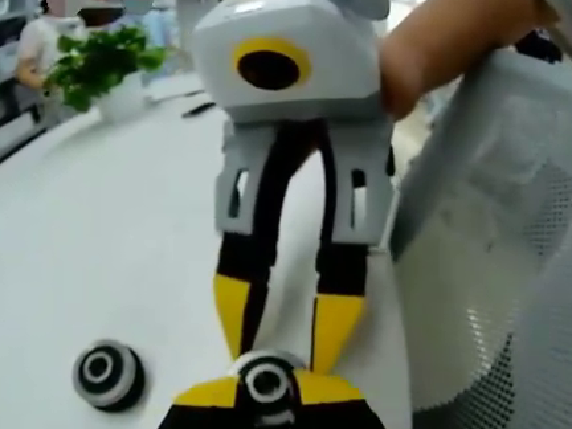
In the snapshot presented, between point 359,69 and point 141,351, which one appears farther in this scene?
point 141,351

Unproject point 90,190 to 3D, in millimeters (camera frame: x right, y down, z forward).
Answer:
(-267, -42, 322)

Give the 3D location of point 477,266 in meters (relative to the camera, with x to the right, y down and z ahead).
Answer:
(0.145, 0.034, 0.174)

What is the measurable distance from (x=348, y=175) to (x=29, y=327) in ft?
0.827

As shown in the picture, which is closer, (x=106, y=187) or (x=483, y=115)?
(x=483, y=115)

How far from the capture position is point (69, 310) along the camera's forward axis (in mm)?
159

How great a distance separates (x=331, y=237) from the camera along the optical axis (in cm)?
12.3

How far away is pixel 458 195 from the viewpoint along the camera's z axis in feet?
0.676

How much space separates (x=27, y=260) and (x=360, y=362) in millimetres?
330

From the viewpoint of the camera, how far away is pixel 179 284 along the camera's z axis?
0.185 m

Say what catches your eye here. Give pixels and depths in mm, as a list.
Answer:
- wheel (266, 388): 114 mm

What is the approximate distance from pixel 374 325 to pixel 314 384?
8.0cm

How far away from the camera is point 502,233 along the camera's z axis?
160 millimetres

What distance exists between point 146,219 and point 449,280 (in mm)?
277

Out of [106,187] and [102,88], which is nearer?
[106,187]

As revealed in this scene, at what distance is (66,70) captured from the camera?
49.5 cm

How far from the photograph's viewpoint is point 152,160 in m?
0.375

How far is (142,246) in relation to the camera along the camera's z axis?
218 millimetres
